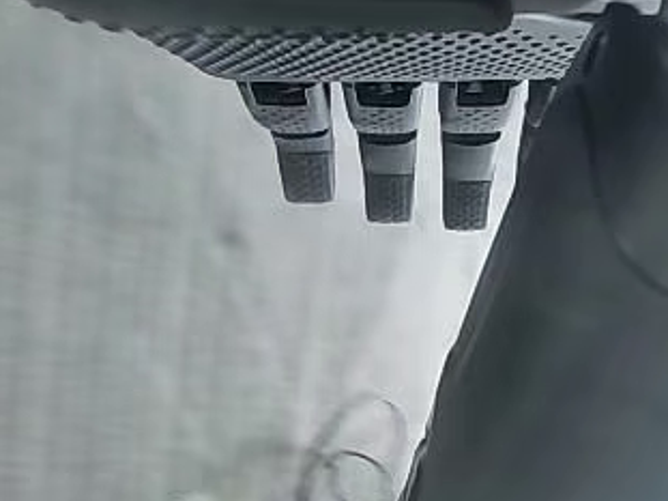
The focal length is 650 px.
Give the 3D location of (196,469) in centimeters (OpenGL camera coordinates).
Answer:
(-16.8, -27.6, -90.0)

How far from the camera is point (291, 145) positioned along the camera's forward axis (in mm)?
157

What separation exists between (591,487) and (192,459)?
2.888 ft

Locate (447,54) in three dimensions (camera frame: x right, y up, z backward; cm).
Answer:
(1.5, 2.6, -8.3)

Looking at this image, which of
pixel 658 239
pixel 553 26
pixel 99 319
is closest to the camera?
pixel 658 239

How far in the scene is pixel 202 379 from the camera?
0.874 meters

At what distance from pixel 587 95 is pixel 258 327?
2.869 feet

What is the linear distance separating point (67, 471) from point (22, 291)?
0.215 m

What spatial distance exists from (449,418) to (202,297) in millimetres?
787

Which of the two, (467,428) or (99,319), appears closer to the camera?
(467,428)

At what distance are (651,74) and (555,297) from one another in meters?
0.022

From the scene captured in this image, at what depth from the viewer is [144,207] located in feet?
2.504

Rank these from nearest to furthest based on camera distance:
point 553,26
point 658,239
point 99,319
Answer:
1. point 658,239
2. point 553,26
3. point 99,319

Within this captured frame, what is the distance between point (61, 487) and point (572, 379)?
2.676 ft

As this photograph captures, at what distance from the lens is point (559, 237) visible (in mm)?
59

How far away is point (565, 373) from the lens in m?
0.061

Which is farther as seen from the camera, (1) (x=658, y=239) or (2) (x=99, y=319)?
(2) (x=99, y=319)

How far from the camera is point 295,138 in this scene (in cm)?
15.4

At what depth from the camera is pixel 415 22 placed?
6.1 centimetres

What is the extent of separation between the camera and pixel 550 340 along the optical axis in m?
0.061

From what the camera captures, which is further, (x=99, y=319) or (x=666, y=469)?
(x=99, y=319)

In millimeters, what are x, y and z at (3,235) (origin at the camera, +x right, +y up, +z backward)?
(-305, 17, -672)

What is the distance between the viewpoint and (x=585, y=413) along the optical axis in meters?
0.062
